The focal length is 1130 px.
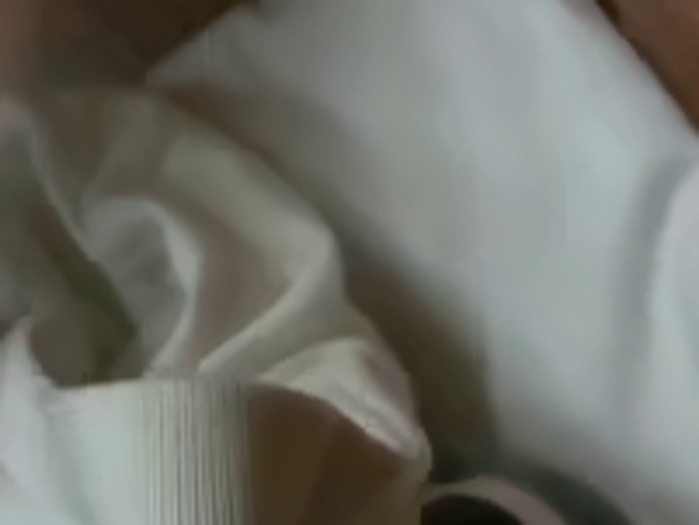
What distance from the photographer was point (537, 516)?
211 mm

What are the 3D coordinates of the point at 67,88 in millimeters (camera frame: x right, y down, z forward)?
(-66, -41, 259)

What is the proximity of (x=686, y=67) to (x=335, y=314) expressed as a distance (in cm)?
7.8

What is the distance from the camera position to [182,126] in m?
0.230

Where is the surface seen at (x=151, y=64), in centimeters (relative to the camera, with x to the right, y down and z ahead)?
(-4.5, -4.5, 25.0)

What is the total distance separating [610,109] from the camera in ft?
0.678

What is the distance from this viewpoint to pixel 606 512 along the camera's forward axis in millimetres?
210

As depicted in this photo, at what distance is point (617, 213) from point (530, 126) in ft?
0.074

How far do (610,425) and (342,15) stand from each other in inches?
3.69

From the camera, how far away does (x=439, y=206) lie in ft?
0.721

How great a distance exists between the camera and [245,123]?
0.234 meters

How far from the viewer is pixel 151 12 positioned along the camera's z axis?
9.82 inches

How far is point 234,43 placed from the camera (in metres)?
0.235

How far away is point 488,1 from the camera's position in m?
0.215

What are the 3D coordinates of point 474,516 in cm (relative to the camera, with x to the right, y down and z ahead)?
(2.3, 4.7, 21.3)
